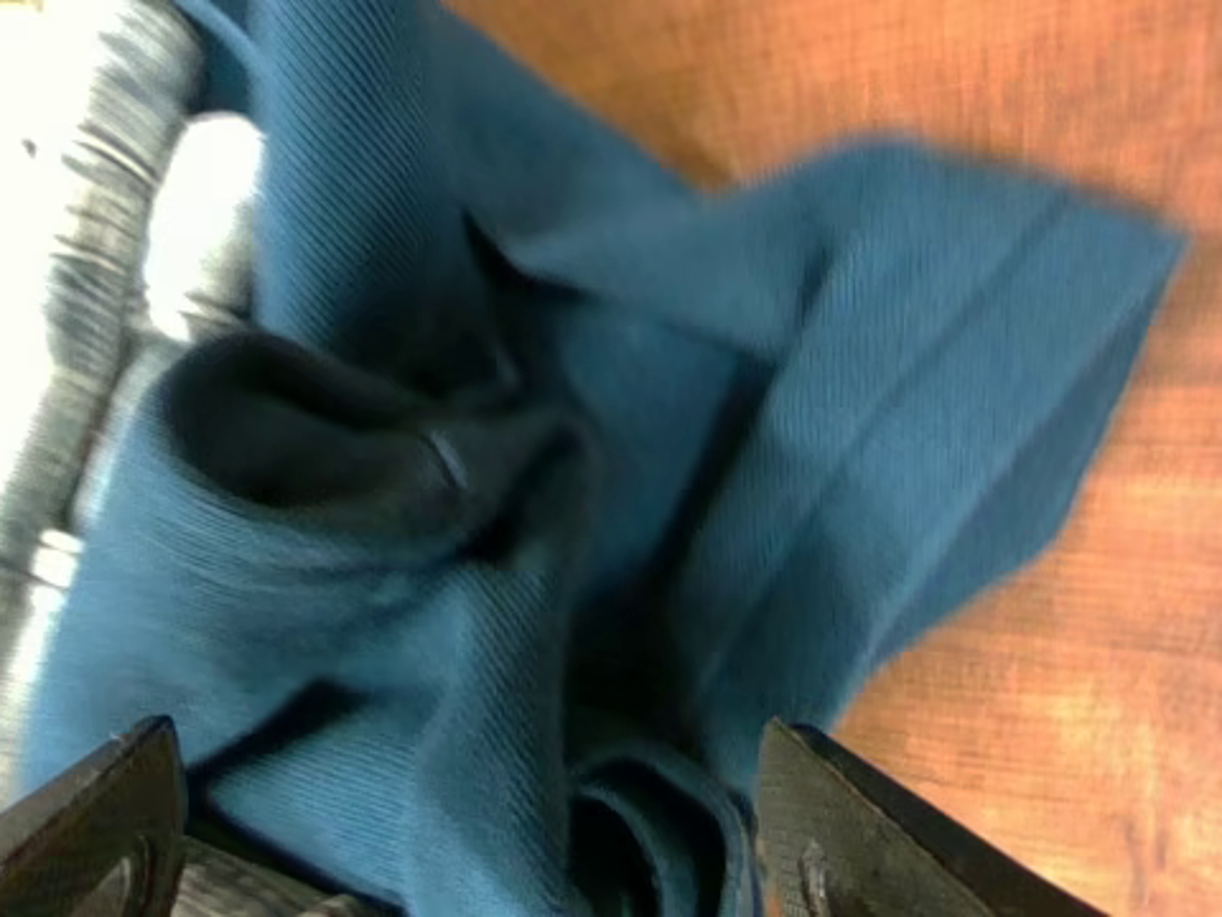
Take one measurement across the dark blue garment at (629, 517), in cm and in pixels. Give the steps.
Physical span ≈ 12.8 cm
Endpoints: (160, 383), (951, 609)
Span in the image = √((951 - 160)² + (609 - 383)²) = 823 px
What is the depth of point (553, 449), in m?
0.145
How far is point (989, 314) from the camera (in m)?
0.124
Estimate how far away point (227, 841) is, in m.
0.136
